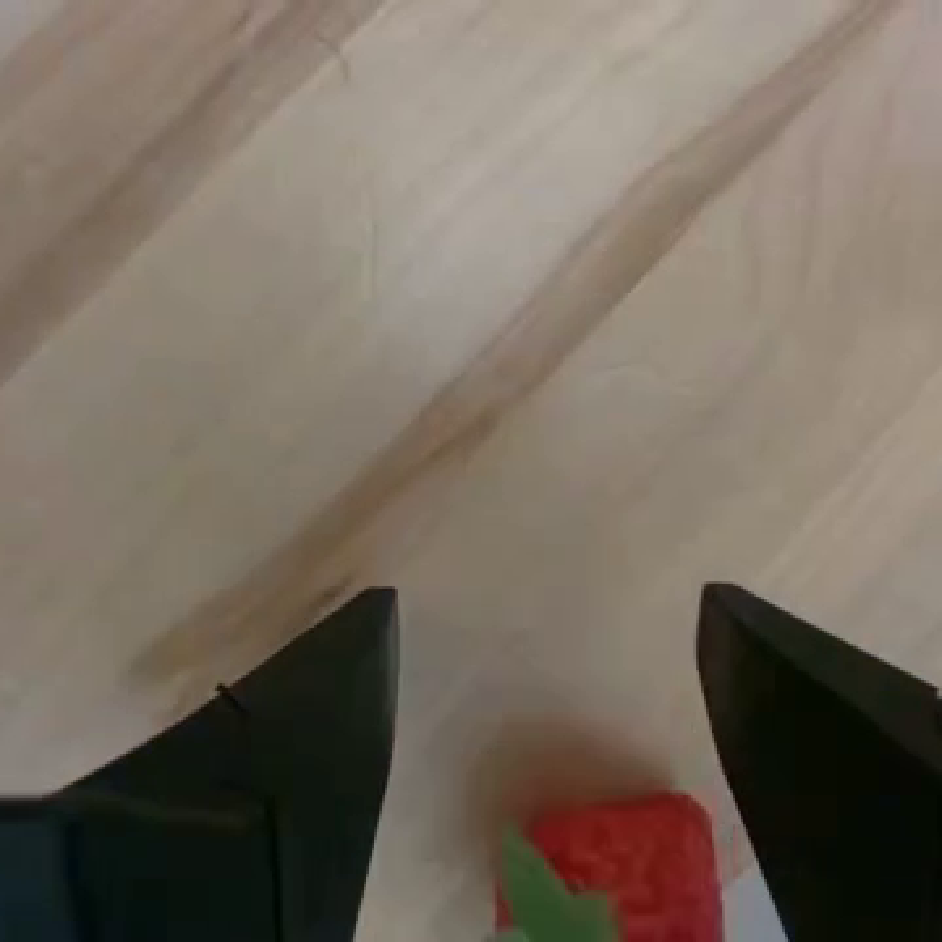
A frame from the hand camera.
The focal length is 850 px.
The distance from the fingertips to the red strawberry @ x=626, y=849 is 40 mm.
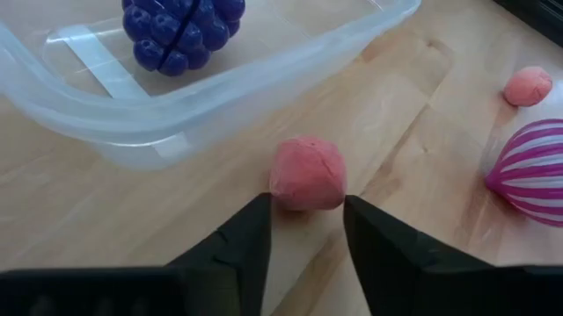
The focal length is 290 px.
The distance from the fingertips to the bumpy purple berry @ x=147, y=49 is 89 mm.
